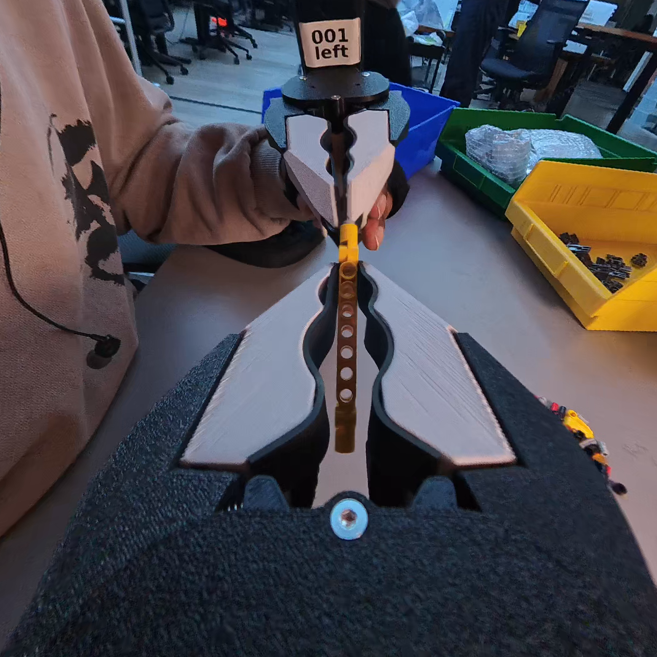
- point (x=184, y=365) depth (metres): 0.27
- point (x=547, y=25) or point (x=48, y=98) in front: point (x=48, y=98)
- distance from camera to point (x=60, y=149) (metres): 0.21
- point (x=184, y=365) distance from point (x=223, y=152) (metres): 0.19
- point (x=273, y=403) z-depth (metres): 0.08
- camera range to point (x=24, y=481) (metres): 0.19
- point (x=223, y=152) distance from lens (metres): 0.31
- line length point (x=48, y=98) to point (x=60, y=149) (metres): 0.03
